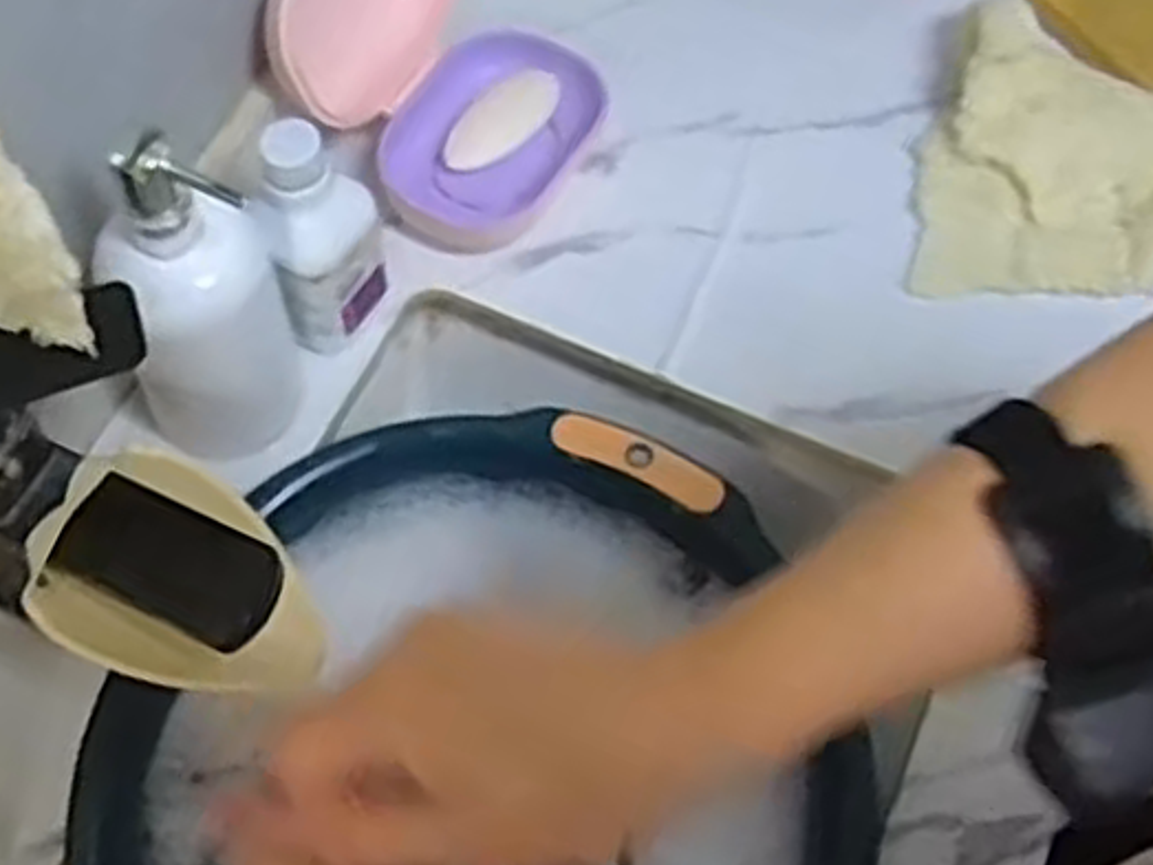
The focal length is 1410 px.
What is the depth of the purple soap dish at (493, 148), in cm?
75.0
